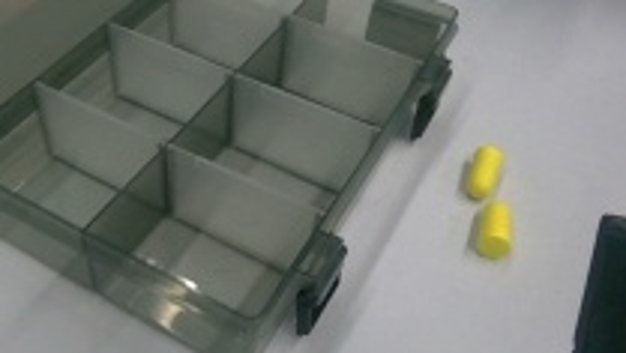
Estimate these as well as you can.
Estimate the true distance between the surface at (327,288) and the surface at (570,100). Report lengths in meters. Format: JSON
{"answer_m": 0.191}
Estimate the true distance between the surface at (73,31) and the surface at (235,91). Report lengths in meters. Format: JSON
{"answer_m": 0.120}
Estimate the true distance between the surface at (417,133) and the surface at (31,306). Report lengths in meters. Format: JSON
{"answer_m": 0.183}
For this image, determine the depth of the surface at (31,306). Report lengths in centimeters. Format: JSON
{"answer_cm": 22.7}
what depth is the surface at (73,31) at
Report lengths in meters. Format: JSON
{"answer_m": 0.332}
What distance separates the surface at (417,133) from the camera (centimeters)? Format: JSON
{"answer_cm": 30.6}
